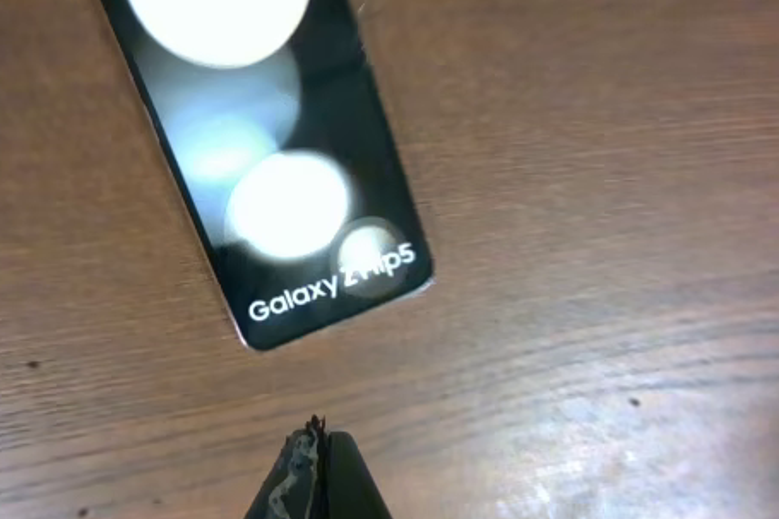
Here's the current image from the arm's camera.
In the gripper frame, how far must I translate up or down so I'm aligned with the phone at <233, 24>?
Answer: Up: 63mm.
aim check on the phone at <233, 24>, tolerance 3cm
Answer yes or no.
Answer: No.
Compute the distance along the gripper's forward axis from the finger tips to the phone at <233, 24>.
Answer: 124mm.
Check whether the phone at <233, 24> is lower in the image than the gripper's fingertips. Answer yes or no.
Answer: No.
